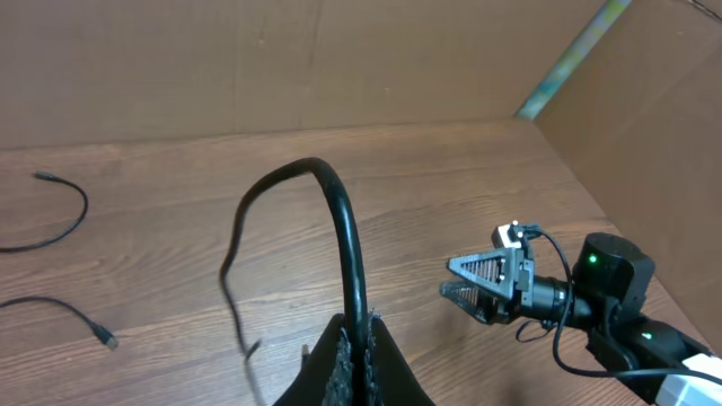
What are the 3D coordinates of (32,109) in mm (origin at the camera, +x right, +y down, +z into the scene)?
(-552, -157, 607)

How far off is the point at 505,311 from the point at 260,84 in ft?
1.958

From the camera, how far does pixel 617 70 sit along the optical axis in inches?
35.44

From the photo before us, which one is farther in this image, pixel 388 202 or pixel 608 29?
pixel 608 29

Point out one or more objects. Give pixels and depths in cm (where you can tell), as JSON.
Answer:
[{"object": "cardboard wall", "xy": [282, 56], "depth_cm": 69.2}, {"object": "thin black cable", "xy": [337, 209]}]

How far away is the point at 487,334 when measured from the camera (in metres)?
0.685

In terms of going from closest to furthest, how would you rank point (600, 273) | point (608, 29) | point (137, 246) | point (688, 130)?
1. point (600, 273)
2. point (137, 246)
3. point (688, 130)
4. point (608, 29)

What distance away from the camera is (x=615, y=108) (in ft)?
3.011

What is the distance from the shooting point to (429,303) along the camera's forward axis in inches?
27.16

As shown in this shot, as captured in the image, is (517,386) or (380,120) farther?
(380,120)

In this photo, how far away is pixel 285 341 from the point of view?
0.585 meters

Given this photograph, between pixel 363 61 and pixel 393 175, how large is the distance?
257mm

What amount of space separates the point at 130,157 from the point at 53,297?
0.923ft

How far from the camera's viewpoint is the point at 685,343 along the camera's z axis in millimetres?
386

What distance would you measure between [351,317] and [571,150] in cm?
114.5

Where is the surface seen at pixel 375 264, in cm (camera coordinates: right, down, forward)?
(2.4, 11.6, 70.6)

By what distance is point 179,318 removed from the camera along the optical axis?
563 millimetres

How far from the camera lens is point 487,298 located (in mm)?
523
